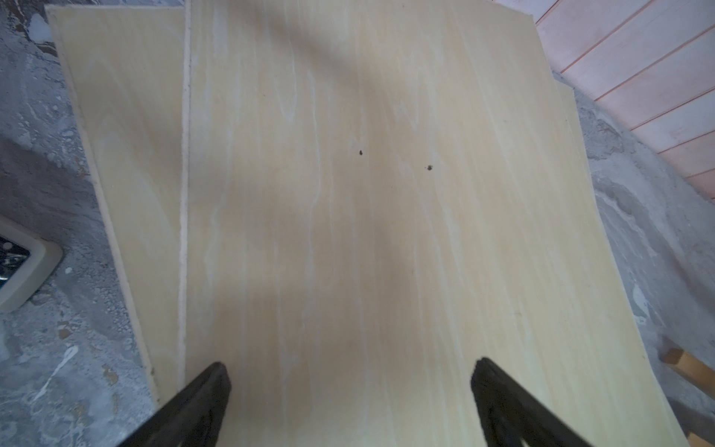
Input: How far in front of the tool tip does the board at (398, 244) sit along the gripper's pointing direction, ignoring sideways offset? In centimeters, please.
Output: Approximately 6 centimetres.
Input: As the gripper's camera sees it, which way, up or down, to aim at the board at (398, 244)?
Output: Up.
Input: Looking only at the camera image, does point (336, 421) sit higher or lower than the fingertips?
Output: Lower.
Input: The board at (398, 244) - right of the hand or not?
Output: Yep.
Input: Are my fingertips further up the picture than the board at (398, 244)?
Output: Nope.
